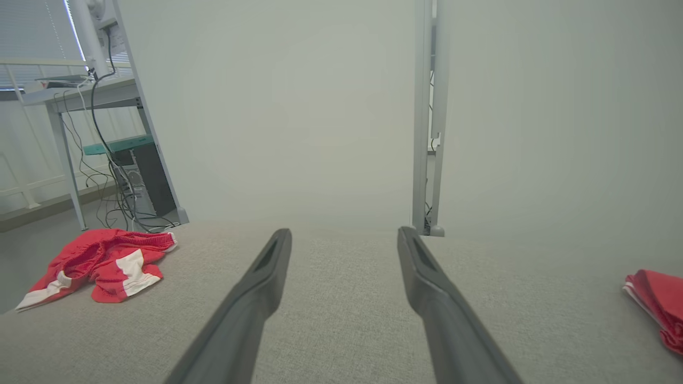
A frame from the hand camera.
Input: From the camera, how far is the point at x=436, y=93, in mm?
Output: I'd estimate 623 millimetres.
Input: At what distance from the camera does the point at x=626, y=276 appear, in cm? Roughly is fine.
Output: The depth is 31 centimetres.
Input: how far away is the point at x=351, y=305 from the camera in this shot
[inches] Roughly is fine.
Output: Roughly 12 inches.
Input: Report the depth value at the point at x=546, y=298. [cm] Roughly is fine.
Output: That's 28 centimetres.
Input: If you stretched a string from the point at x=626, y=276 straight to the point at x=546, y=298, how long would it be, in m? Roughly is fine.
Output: I get 0.13 metres.
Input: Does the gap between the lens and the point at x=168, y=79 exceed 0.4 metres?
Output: yes
